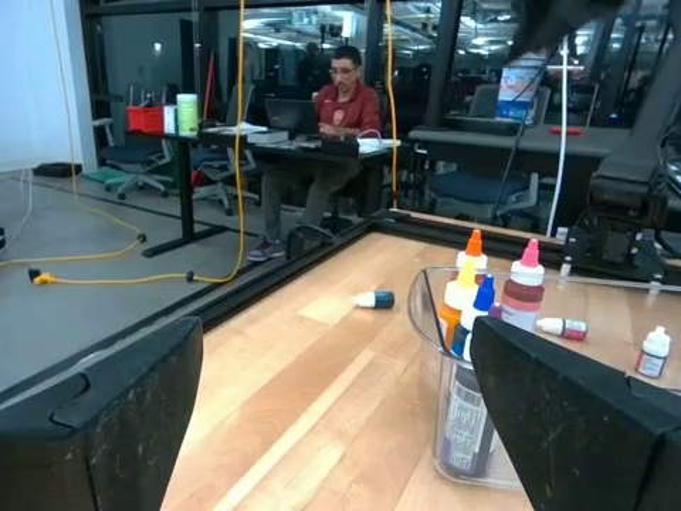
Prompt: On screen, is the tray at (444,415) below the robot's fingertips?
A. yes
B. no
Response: A

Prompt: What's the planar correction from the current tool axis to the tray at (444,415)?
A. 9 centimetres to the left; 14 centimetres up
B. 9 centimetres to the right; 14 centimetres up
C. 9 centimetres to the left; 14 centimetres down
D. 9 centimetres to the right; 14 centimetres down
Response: D

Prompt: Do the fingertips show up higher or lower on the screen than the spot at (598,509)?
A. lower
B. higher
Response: B

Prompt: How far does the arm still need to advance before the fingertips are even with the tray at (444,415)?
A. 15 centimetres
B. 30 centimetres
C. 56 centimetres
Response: A

